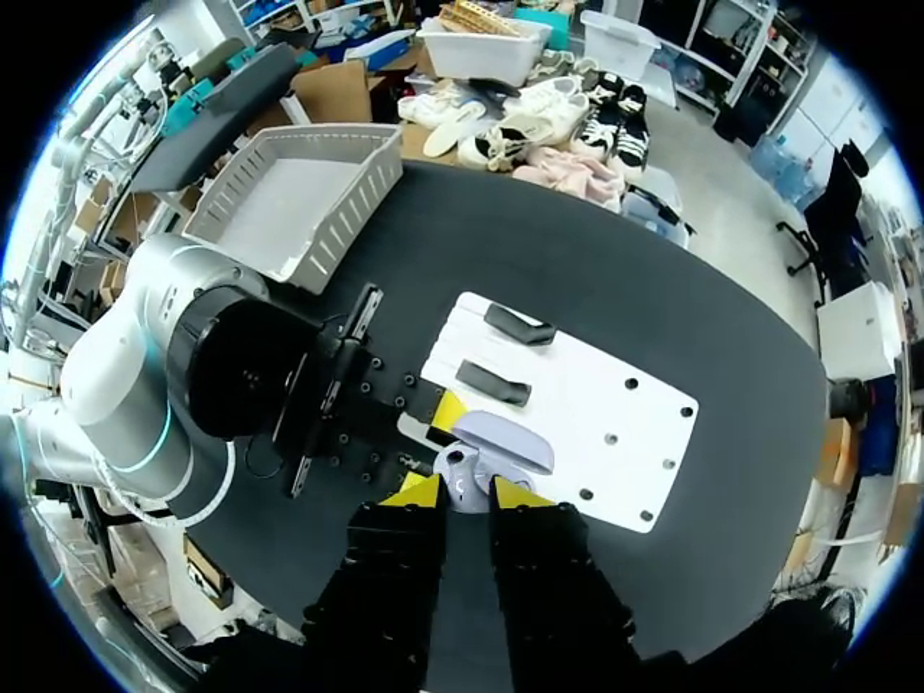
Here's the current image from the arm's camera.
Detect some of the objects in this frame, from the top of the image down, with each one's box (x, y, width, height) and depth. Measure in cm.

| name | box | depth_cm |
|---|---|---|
| white shoe | [397, 88, 68, 42] | 64.8 |
| black and white sneaker | [569, 103, 53, 59] | 58.0 |
| white shoe | [458, 114, 95, 58] | 58.5 |
| black and white sneaker | [608, 114, 42, 68] | 56.4 |
| gray plastic basket | [183, 124, 220, 169] | 38.0 |
| white board | [422, 293, 277, 240] | 27.6 |
| black handle | [484, 303, 73, 43] | 28.2 |
| black handle | [456, 361, 75, 46] | 27.3 |

